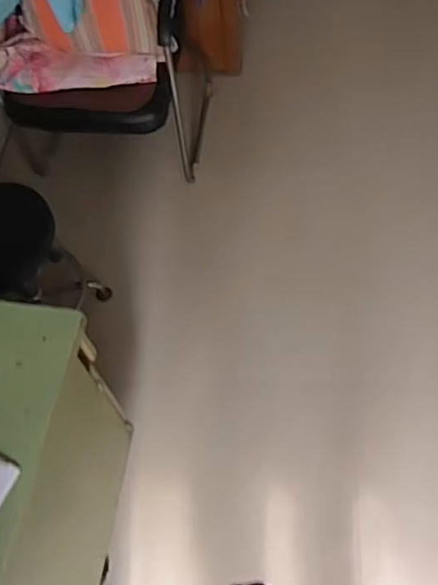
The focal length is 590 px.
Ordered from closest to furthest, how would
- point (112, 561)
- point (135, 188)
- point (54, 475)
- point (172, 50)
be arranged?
point (54, 475) < point (112, 561) < point (172, 50) < point (135, 188)

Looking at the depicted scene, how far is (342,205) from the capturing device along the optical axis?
1867 millimetres

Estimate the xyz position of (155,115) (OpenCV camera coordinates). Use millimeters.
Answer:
(-177, -498, 1668)

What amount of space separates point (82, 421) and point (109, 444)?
20.8 centimetres

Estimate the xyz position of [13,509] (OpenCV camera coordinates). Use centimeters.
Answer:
(-26.9, 28.4, 79.8)

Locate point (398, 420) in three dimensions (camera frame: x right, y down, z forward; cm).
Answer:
(46.0, 32.4, 149.6)

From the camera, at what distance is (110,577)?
1384 mm

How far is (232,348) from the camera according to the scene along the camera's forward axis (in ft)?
5.541

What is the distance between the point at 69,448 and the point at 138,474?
55.6 cm

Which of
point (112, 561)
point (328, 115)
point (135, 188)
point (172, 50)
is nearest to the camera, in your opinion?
point (112, 561)

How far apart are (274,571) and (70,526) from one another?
56.7 centimetres

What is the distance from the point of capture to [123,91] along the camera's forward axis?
5.394 feet

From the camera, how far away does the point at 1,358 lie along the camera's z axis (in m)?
0.891

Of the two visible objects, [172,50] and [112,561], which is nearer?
[112,561]

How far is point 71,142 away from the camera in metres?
1.863

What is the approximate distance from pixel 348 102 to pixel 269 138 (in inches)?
14.39

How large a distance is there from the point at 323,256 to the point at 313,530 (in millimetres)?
763

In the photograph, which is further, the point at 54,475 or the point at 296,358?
the point at 296,358

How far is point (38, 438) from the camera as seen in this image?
85.2 centimetres

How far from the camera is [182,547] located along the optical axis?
142.0cm

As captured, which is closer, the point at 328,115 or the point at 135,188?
the point at 135,188

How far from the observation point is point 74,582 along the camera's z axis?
111.0 centimetres

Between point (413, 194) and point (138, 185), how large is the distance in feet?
2.861
